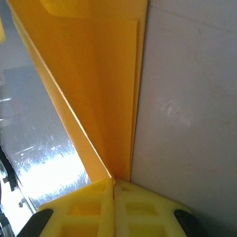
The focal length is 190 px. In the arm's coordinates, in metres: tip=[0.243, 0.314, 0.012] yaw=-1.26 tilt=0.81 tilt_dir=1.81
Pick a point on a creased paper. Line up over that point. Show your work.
Creased paper: pixel (97, 74)
Going straight down, the gripper lands at: (117, 185)
Gap right in the image ≈ -0.007 m
Gap up in the image ≈ 0.055 m
Image right, in the arm's axes = (cos(yaw), sin(yaw)) = (cos(-1.26), sin(-1.26)) = (0.306, -0.952)
Image up, in the arm's axes = (-sin(yaw), cos(yaw)) = (0.952, 0.306)
Move = gap right × image right + gap up × image up = -0.007 × (0.306, -0.952) + 0.055 × (0.952, 0.306) = (0.050, 0.023) m
Goal = tip + move = (0.243, 0.314) + (0.050, 0.023) = (0.293, 0.337) m
Distance to move = √(0.050² + 0.023²) = 0.055 m
Lined up to begin with (within 0.02 m)? 0.055 ≥ 0.02, so no
